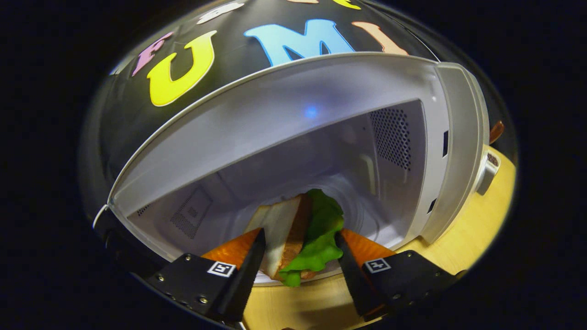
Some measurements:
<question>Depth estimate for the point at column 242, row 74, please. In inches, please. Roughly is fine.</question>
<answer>13</answer>
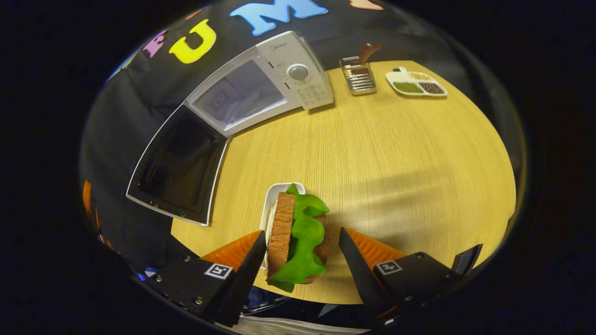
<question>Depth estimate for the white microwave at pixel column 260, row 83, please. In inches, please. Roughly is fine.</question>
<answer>12</answer>
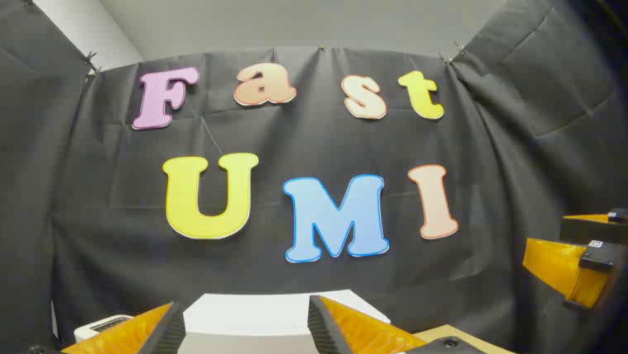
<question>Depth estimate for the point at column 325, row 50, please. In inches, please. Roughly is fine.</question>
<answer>47</answer>
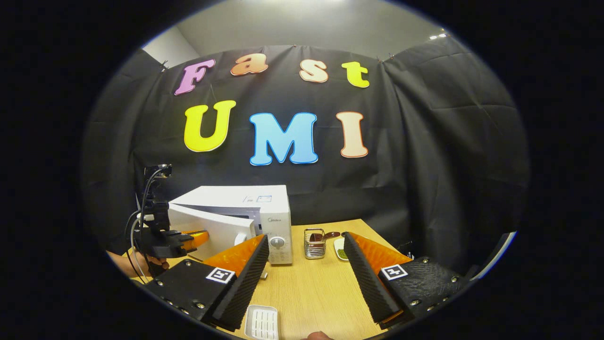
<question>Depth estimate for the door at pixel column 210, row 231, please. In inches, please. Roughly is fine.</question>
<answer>11</answer>
